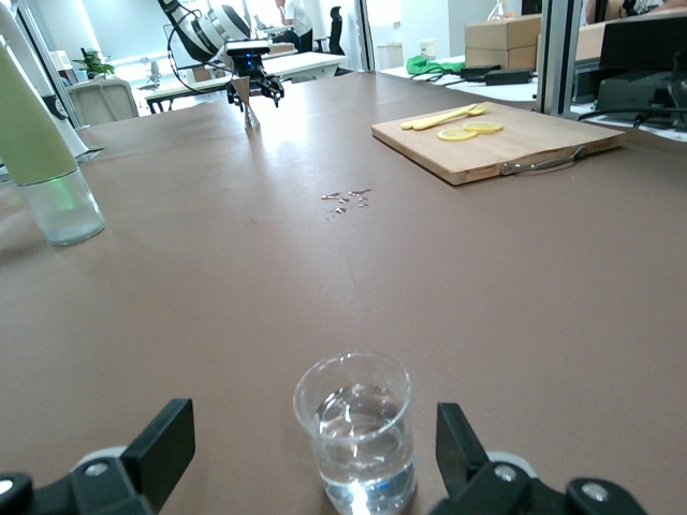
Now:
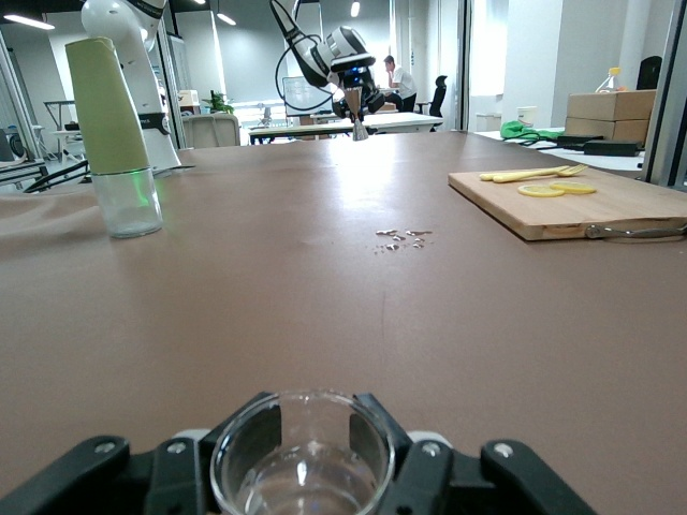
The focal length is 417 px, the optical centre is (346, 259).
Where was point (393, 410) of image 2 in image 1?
[385, 352]
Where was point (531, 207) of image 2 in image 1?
[452, 153]
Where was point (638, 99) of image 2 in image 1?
[525, 26]
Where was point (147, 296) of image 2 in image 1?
[128, 300]
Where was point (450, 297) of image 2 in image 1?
[403, 250]
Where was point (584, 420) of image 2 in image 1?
[522, 328]
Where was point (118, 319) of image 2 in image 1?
[111, 327]
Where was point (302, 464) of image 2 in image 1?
[344, 405]
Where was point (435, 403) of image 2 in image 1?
[415, 340]
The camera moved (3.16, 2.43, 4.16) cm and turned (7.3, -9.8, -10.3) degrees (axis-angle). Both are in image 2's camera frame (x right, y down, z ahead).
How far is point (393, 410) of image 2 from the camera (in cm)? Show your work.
Match in image 1: (385, 352)
Lens distortion: small
With the camera's turn undone = (385, 352) rotated by (-7.3, 9.8, 10.3) degrees = (438, 426)
Shift in x = 438 − 393 = 45 px
Pixels from centre = 438 − 346 = 92 px
Depth = (focal length × move right − pixels from centre × move ahead) ÷ shift = (417 × 3.16 − 92 × 4.16) ÷ 45 = (1317.72 − 382.72) ÷ 45 = 935 ÷ 45 = 20.8 cm
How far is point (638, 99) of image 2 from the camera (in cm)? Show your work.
Match in image 1: (525, 26)
Lens distortion: small
With the camera's turn undone = (525, 26) rotated by (-7.3, 9.8, 10.3) degrees = (640, 115)
Shift in y = 115 − 99 = 16 px
Pixels from centre = 115 − 259 = -144 px
Depth = (focal length × move down − pixels from centre × move ahead) ÷ shift = (417 × 2.43 − (-144) × 4.16) ÷ 16 = (1013.31 − (-599.04)) ÷ 16 = 1612.35 ÷ 16 = 100.8 cm
